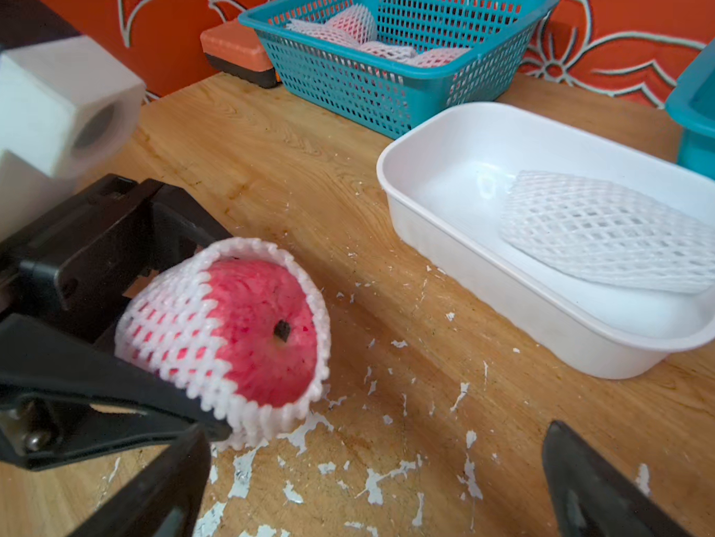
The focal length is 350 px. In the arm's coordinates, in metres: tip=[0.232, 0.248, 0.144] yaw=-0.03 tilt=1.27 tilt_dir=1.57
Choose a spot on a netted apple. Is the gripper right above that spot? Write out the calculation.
Netted apple: pixel (262, 332)
Spot straight below the gripper: (397, 535)
Error right in the image ≈ -0.047 m
Error up in the image ≈ 0.043 m
Image right, in the arm's axes = (cos(yaw), sin(yaw)) = (cos(-0.03), sin(-0.03)) = (1.000, -0.030)
Image up, in the arm's axes = (-sin(yaw), cos(yaw)) = (0.030, 1.000)
Move = error right · image right + error up · image up = -0.047 · (1.000, -0.030) + 0.043 · (0.030, 1.000) = (-0.046, 0.044) m
New position = tip + move = (0.232, 0.248) + (-0.046, 0.044) = (0.186, 0.292) m
Distance to move = √((-0.046)² + 0.044²) = 0.064 m
Lined up (within 0.02 m)? 0.064 ≥ 0.02, so no
